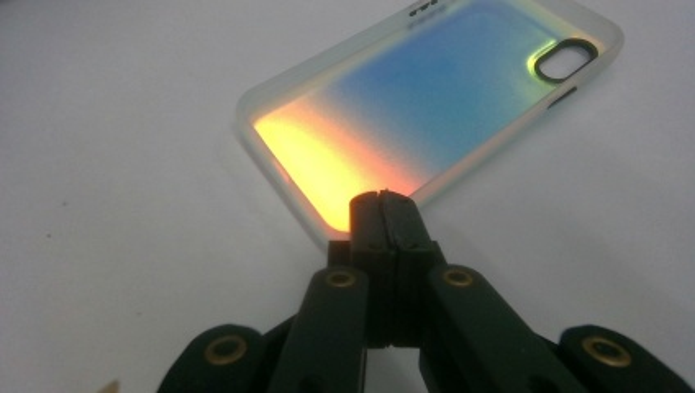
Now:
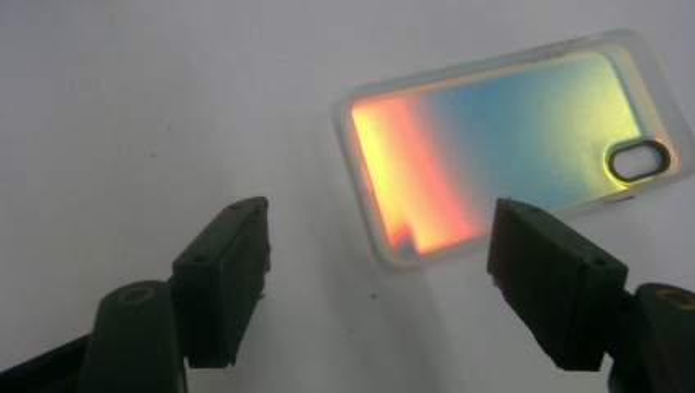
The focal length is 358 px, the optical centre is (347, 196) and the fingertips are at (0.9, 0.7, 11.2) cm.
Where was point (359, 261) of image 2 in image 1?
[297, 251]
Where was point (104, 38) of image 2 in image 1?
out of view
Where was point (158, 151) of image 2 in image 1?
[54, 229]
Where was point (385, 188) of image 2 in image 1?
[307, 177]
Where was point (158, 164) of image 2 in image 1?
[56, 244]
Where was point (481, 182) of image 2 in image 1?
[412, 136]
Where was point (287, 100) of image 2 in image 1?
[185, 136]
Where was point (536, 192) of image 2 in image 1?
[475, 124]
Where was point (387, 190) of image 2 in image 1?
[311, 178]
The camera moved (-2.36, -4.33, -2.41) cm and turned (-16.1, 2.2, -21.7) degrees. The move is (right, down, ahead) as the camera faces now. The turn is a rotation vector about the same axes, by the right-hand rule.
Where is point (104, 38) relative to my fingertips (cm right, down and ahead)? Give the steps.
Same point in image 1: out of view, so can't triangulate
Depth ~ 14.0 cm
Right of the camera ~ -9.6 cm
Down from the camera ~ -6.3 cm
From the fingertips = (right, down, depth) - fingertips = (-9.6, -6.3, 14.0) - (0.9, 0.7, 11.2) = (-10.5, -7.0, 2.8) cm
Between the fingers? no
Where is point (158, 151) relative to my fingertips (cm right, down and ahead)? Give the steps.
Same point in image 1: (54, 229)
Lens distortion: small
With the camera's turn undone = (54, 229) rotated by (16.1, -2.2, 21.7) degrees = (41, 4)
Shift in y = 4 - 151 = -147 px
Pixels from centre = 4 - 196 = -192 px
Depth = (focal length * move down - pixels from centre * move ahead) / shift = (358 * (-4.33) - (-192) * (-2.41)) / (-147) = (-1550.14 - 462.72) / (-147) = -2012.86 / (-147) = 13.7 cm
Right of the camera = (x - centre x) * depth / focal length = (158 - 347) * 13.7 / 358 = -7.2 cm
Down from the camera = (y - centre y) * depth / focal length = (151 - 196) * 13.7 / 358 = -1.7 cm
From the fingertips = (right, down, depth) - fingertips = (-7.2, -1.7, 13.7) - (0.9, 0.7, 11.2) = (-8.1, -2.4, 2.5) cm
Between the fingers? no
